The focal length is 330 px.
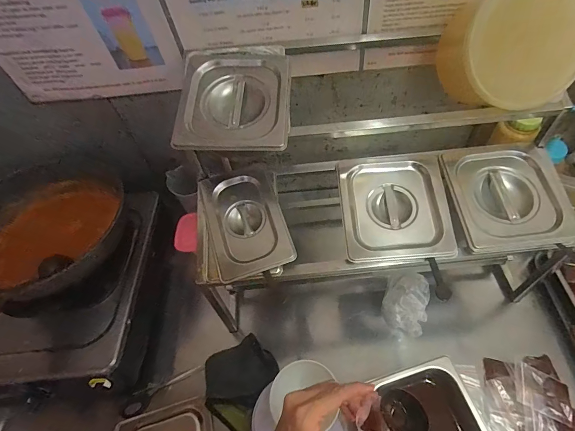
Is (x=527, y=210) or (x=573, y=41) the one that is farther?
(x=527, y=210)

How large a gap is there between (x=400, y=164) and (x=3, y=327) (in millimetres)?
662

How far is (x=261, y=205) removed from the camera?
1.701 feet

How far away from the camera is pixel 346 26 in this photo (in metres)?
0.531

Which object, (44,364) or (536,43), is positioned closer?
(536,43)

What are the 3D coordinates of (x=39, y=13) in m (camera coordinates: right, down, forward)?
(-0.360, -0.296, 0.507)

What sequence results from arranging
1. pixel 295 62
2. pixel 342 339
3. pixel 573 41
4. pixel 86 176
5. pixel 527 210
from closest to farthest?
pixel 573 41 < pixel 527 210 < pixel 295 62 < pixel 86 176 < pixel 342 339

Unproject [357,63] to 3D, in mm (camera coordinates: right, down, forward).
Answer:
(128, -275, 584)

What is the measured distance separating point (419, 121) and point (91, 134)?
62.2 cm

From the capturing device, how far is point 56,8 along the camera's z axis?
50.1cm

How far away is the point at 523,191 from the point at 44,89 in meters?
0.815

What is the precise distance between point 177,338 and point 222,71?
0.540 m

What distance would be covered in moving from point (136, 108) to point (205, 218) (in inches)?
11.84

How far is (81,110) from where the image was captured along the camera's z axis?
66.1 cm

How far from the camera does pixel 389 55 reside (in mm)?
577

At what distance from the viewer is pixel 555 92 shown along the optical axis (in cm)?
42.2

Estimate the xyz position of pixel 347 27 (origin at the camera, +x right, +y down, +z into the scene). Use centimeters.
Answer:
(10.0, -30.9, 53.3)

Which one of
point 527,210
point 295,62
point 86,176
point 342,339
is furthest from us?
point 342,339

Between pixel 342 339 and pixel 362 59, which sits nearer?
pixel 362 59

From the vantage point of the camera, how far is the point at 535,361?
1.813ft

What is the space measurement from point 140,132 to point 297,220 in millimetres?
381

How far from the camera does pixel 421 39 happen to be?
0.553m

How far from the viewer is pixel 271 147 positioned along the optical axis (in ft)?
1.489
